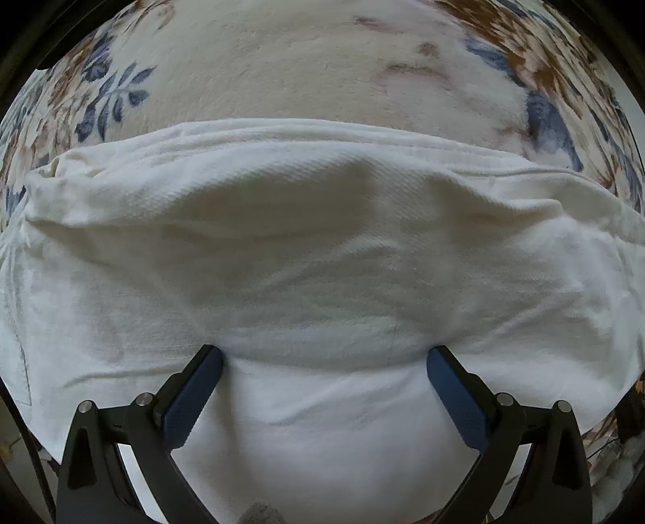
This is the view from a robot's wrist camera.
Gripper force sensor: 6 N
(1) What distance separates pixel (422,347) from pixel (208,334)? Measure in centimetres. Tell me briefly.
Solution: About 9.4 centimetres.
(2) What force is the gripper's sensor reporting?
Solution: The gripper's force sensor reports 6 N.
(3) What's the as-the-crow-flies distance from the floral bedspread @ (282,72) to pixel (449,468)? Measure in centimetres. Tell me briefly.
Solution: Approximately 22.6 centimetres.
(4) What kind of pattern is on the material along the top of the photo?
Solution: Flowers and leaves
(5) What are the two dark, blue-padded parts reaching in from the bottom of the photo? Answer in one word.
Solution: Gripper
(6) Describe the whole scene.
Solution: A large piece of white cloth with soft creases fills most of the view, lying on a cream fabric printed with blue and brown leaves and flowers. Two black gripper fingers with dark blue pads reach in from the bottom and touch or hover over the cloth.
